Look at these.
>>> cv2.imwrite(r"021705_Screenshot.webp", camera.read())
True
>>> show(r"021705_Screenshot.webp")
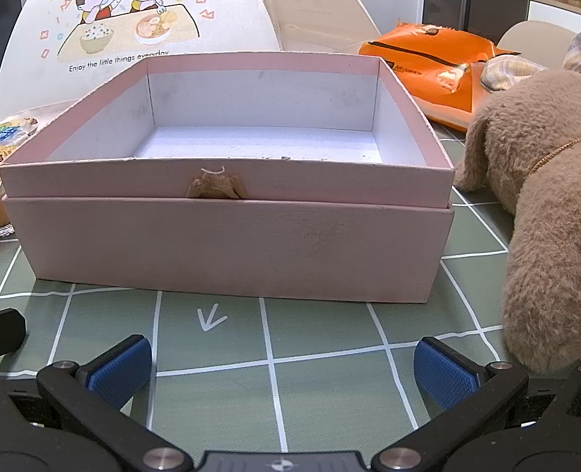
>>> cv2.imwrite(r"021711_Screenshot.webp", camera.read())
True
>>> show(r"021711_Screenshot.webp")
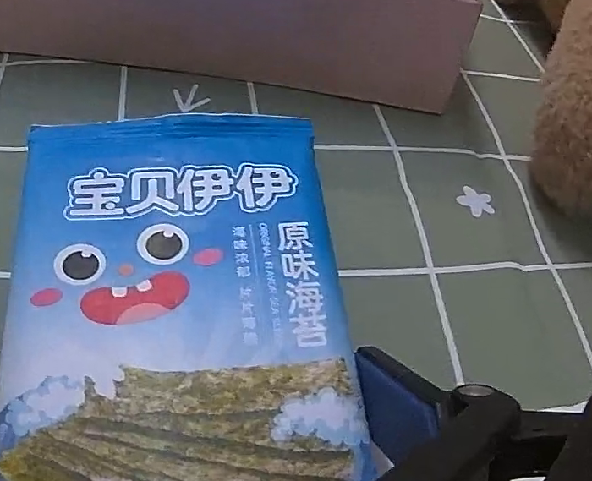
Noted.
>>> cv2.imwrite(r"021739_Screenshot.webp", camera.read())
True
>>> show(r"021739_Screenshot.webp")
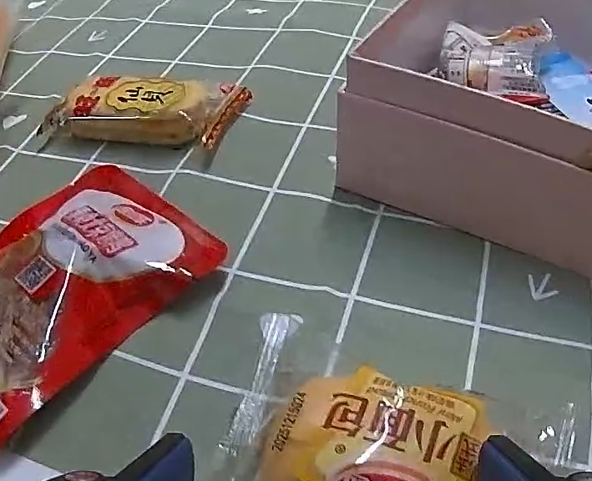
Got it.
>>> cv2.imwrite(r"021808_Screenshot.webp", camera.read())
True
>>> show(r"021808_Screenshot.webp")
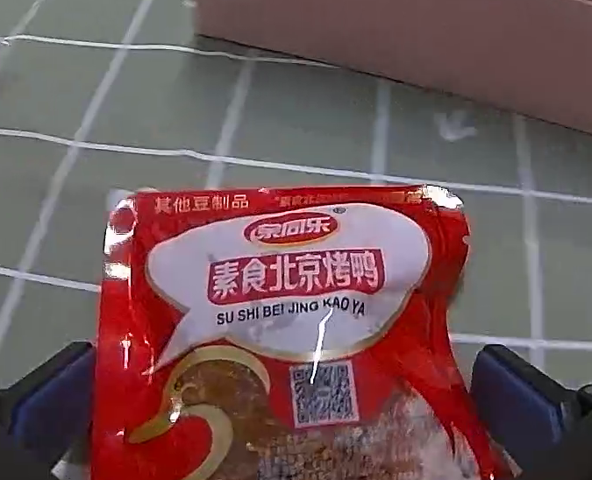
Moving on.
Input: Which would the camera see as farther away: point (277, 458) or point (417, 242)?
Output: point (417, 242)
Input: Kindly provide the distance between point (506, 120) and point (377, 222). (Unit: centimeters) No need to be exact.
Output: 9 cm
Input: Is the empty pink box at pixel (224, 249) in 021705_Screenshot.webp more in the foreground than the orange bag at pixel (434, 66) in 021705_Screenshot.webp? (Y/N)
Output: Y
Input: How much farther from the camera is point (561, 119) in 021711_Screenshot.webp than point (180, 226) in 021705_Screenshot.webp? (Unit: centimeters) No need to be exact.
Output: 4 cm
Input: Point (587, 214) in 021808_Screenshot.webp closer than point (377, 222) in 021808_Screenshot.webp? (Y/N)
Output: N
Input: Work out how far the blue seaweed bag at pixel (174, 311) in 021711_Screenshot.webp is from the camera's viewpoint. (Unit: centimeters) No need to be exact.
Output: 15 cm
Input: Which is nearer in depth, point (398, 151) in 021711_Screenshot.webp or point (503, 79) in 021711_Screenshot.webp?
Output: point (398, 151) in 021711_Screenshot.webp
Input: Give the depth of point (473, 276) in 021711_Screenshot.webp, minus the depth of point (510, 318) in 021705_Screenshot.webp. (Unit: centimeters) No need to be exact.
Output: 5 cm
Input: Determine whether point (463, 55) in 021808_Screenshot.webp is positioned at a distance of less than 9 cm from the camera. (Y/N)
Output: N
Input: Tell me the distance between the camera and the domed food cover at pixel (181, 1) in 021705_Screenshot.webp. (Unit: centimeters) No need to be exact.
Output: 37 cm
